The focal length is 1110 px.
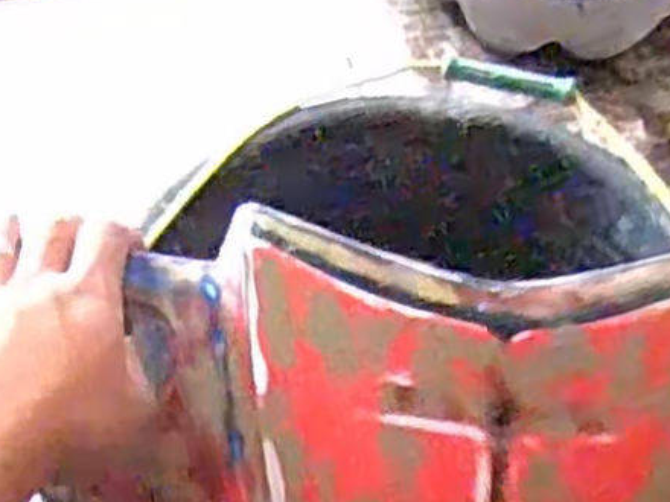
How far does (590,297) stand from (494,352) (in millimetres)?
45

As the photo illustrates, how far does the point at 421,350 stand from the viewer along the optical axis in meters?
0.402

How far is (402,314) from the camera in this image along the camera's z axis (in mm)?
403

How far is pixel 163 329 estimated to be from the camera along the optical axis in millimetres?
434

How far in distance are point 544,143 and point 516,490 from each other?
0.951ft

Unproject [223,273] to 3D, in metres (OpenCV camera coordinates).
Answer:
(-0.044, 0.009, 0.433)

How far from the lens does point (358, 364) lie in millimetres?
408

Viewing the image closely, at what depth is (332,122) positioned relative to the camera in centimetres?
63.3

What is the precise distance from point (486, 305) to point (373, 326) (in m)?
0.041

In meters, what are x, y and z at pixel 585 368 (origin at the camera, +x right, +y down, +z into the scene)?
(0.088, 0.042, 0.405)

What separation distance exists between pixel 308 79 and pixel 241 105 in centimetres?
6.7

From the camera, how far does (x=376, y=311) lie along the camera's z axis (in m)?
0.406

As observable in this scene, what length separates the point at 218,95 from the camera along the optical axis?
1.022 metres

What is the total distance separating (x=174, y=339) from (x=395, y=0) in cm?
72.8

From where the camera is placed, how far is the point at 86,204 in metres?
0.946

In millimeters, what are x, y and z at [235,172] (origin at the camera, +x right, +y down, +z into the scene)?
(-56, -43, 617)

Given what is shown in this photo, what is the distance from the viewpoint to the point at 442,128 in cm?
64.9
